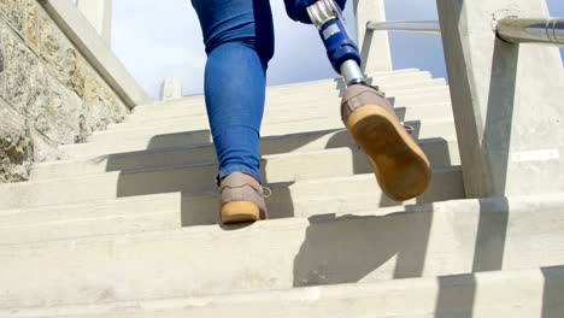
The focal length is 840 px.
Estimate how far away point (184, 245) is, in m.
1.545
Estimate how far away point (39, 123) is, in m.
2.278
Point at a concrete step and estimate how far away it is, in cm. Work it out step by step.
Location: (205, 152)
Edges: (31, 170), (454, 141)
Span in the image = √((454 − 31)² + (170 − 141)²) = 424 px
Real span ≈ 109.1 cm
Depth = focal length × real span ÷ span in the image = 840 × 109.1 ÷ 424 = 216.1 cm
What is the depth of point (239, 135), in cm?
159.2
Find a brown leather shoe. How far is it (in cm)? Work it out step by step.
Location: (386, 143)
Edges: (350, 87), (417, 195)
Span in the image = √((417 − 350)² + (195 − 87)²) = 127 px
Real span ≈ 21.5 cm
Depth = focal length × real span ÷ span in the image = 840 × 21.5 ÷ 127 = 142.2 cm
